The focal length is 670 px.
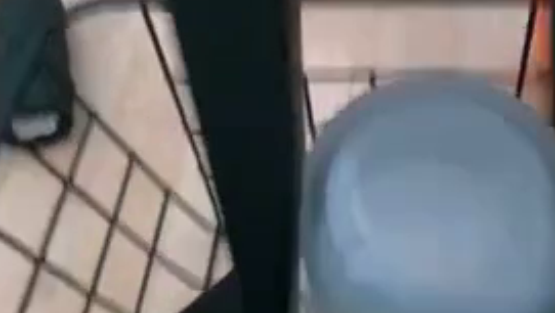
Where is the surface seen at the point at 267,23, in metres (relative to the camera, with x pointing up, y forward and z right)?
(0.014, 0.072, -0.001)

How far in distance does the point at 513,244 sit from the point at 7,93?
32.7 cm

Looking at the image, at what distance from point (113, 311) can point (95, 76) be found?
0.147 metres

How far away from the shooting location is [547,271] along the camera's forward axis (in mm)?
71

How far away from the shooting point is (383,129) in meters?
0.079

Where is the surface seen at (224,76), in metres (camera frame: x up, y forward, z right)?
(0.009, 0.075, -0.006)

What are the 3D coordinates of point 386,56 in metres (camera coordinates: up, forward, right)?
(0.055, 0.356, 0.060)

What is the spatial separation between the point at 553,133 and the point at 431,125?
15 mm

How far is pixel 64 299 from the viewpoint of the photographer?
1.029ft

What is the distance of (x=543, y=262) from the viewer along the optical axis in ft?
0.233

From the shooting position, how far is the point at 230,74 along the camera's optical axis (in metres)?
0.074

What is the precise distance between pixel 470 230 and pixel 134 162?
26.2cm

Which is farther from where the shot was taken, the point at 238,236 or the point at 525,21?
the point at 525,21

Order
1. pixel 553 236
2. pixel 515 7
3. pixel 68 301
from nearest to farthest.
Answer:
pixel 553 236
pixel 68 301
pixel 515 7

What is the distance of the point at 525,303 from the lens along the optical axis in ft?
0.244

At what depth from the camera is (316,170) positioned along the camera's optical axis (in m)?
0.081

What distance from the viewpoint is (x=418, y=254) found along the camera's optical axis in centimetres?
7.3

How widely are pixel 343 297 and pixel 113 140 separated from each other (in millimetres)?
296

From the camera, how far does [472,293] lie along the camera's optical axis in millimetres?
72

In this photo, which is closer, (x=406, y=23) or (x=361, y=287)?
(x=361, y=287)

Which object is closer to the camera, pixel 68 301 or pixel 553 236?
pixel 553 236

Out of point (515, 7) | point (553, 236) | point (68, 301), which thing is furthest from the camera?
point (515, 7)
